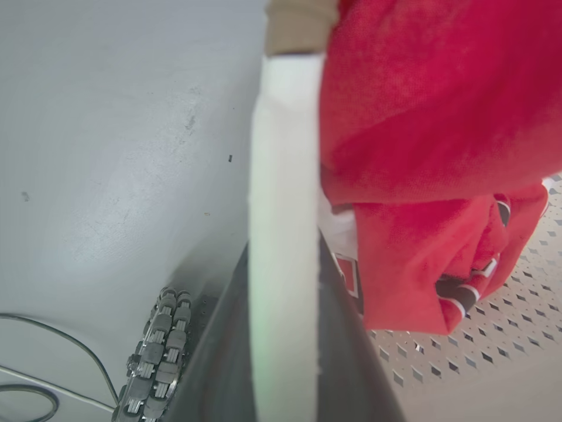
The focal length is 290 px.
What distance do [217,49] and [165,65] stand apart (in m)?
0.068

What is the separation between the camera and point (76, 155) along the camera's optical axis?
0.384 metres

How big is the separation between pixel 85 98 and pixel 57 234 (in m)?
0.198

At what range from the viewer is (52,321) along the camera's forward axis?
18.53 inches

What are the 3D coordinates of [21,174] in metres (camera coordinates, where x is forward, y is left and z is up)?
(0.383, 0.346, 0.049)

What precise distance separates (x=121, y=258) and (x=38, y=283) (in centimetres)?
13.4

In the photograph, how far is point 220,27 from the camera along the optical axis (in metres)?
0.353

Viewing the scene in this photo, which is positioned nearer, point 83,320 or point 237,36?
point 237,36

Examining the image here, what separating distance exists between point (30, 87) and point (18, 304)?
1.088 ft

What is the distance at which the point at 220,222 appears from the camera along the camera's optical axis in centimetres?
44.6

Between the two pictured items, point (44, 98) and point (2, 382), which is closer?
point (44, 98)

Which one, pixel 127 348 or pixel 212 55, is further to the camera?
pixel 127 348

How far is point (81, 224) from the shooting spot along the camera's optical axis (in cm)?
41.8

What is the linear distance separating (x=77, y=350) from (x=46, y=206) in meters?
0.268

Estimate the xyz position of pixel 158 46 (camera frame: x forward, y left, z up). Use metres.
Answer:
(0.353, 0.152, 0.205)

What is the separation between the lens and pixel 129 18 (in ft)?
1.117

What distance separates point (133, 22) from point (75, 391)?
0.632m

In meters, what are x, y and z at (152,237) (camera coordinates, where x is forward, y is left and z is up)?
(0.439, 0.192, -0.040)

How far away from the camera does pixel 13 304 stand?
451 millimetres

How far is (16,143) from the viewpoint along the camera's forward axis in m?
0.369

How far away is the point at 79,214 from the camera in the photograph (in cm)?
41.2
